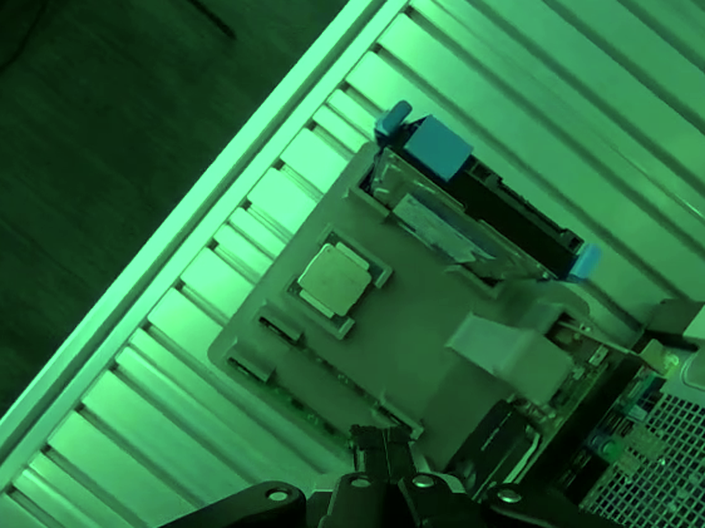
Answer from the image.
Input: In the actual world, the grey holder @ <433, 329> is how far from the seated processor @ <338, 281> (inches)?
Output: 3.2 in
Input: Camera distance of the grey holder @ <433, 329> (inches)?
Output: 14.7 in
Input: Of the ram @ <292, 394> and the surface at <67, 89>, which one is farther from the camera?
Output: the surface at <67, 89>
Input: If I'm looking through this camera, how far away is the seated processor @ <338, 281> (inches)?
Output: 14.1 in
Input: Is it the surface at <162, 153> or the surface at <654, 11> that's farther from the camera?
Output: the surface at <162, 153>
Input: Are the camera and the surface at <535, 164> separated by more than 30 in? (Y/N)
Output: N
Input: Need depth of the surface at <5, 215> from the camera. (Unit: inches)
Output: 47.5 in
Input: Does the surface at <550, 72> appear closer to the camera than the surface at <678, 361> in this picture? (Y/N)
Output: N
